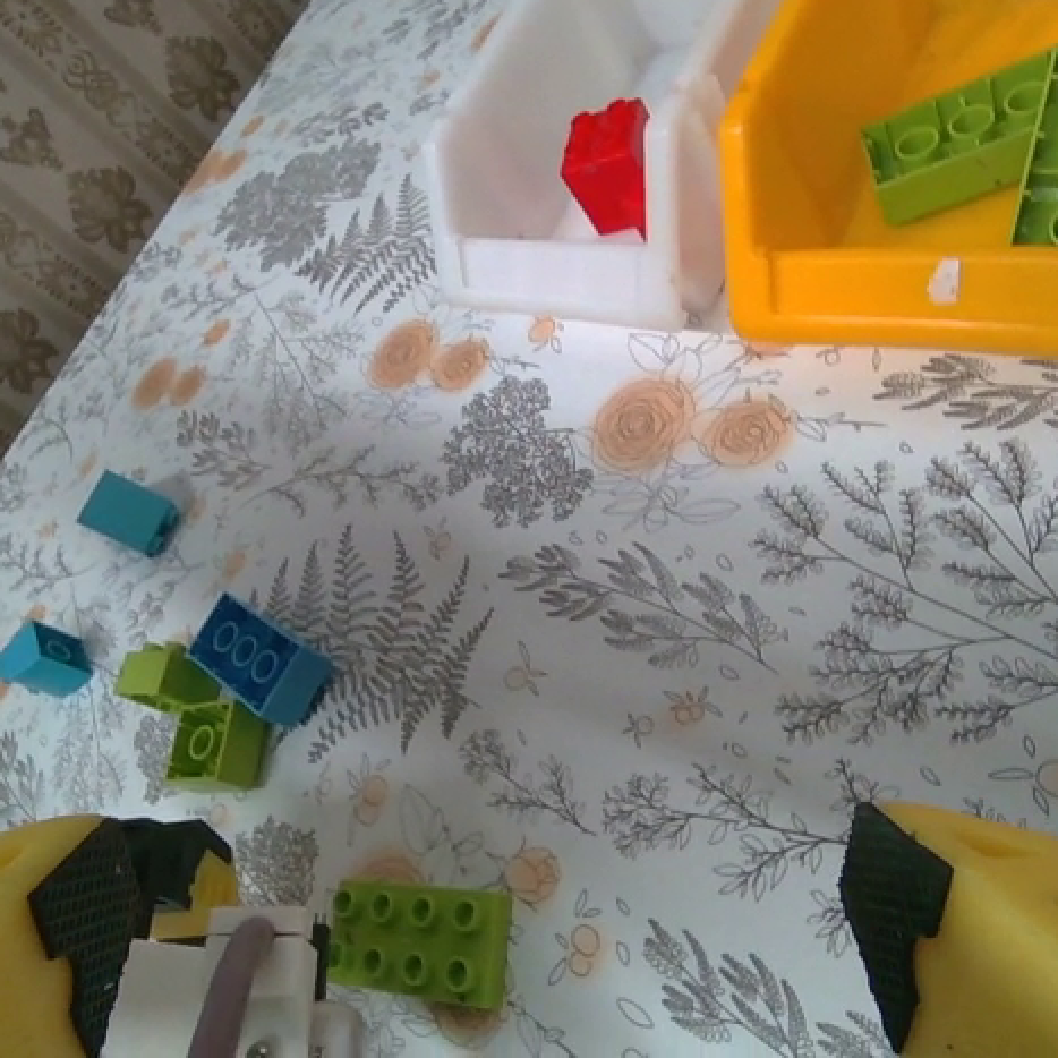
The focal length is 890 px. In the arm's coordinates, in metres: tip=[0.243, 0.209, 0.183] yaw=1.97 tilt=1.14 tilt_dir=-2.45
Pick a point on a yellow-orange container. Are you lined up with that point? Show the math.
Yellow-orange container: at (862, 44)
Where the gripper would land if it went straight down: (868, 1002)
Offset right in the picture ≈ 0.081 m
Offset up in the picture ≈ 0.273 m
Picture right, in the arm's axes = (cos(yaw), sin(yaw)) = (cos(1.97), sin(1.97)) = (-0.389, 0.921)
Picture up, in the arm's axes = (-sin(yaw), cos(yaw)) = (-0.921, -0.389)
Move = offset right · picture right + offset up · picture up = 0.081 · (-0.389, 0.921) + 0.273 · (-0.921, -0.389) = (-0.283, -0.032) m
Goal = tip + move = (0.243, 0.209) + (-0.283, -0.032) = (-0.040, 0.177) m
Length of the move = √((-0.283)² + (-0.032)²) = 0.285 m
Lined up (within 0.02 m)? 0.285 ≥ 0.02, so no
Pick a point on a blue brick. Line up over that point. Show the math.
Blue brick: at (257, 660)
Where the gripper would land if it went straight down: (868, 1002)
Offset right in the picture ≈ -0.197 m
Offset up in the picture ≈ 0.134 m
Picture right, in the arm's axes = (cos(yaw), sin(yaw)) = (cos(1.97), sin(1.97)) = (-0.389, 0.921)
Picture up, in the arm's axes = (-sin(yaw), cos(yaw)) = (-0.921, -0.389)
Move = offset right · picture right + offset up · picture up = -0.197 · (-0.389, 0.921) + 0.134 · (-0.921, -0.389) = (-0.047, -0.234) m
Goal = tip + move = (0.243, 0.209) + (-0.047, -0.234) = (0.196, -0.025) m
Length of the move = √((-0.047)² + (-0.234)²) = 0.239 m
Already lined up (within 0.02 m)? 0.239 ≥ 0.02, so no
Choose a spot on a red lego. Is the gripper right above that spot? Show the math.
Red lego: at (599, 161)
Where the gripper would land if it went straight down: (868, 1002)
Offset right in the picture ≈ -0.016 m
Offset up in the picture ≈ 0.289 m
Picture right, in the arm's axes = (cos(yaw), sin(yaw)) = (cos(1.97), sin(1.97)) = (-0.389, 0.921)
Picture up, in the arm's axes = (-sin(yaw), cos(yaw)) = (-0.921, -0.389)
Move = offset right · picture right + offset up · picture up = -0.016 · (-0.389, 0.921) + 0.289 · (-0.921, -0.389) = (-0.260, -0.127) m
Goal = tip + move = (0.243, 0.209) + (-0.260, -0.127) = (-0.017, 0.082) m
Length of the move = √((-0.260)² + (-0.127)²) = 0.289 m
Lined up (within 0.02 m)? 0.289 ≥ 0.02, so no
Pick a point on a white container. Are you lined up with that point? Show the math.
White container: at (585, 39)
Where the gripper would land if it went straight down: (868, 1002)
Offset right in the picture ≈ -0.012 m
Offset up in the picture ≈ 0.374 m
Picture right, in the arm's axes = (cos(yaw), sin(yaw)) = (cos(1.97), sin(1.97)) = (-0.389, 0.921)
Picture up, in the arm's axes = (-sin(yaw), cos(yaw)) = (-0.921, -0.389)
Move = offset right · picture right + offset up · picture up = -0.012 · (-0.389, 0.921) + 0.374 · (-0.921, -0.389) = (-0.340, -0.157) m
Goal = tip + move = (0.243, 0.209) + (-0.340, -0.157) = (-0.097, 0.052) m
Length of the move = √((-0.340)² + (-0.157)²) = 0.374 m
Lined up (within 0.02 m)? 0.374 ≥ 0.02, so no
